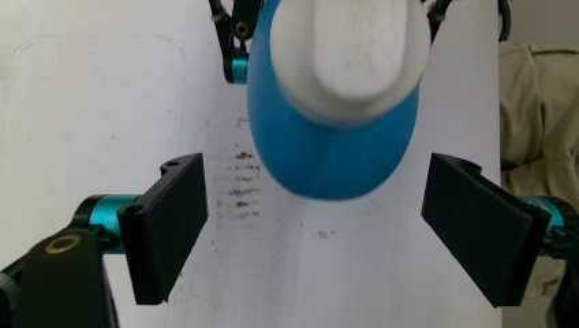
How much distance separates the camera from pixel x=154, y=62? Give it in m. Close to 0.289 metres.
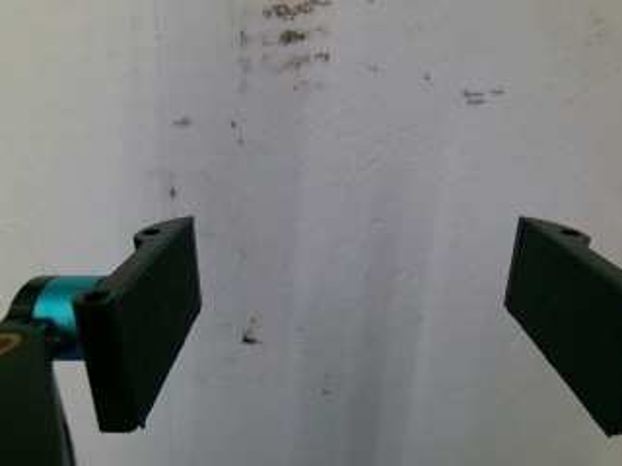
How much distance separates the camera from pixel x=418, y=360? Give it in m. Close to 0.188 metres.
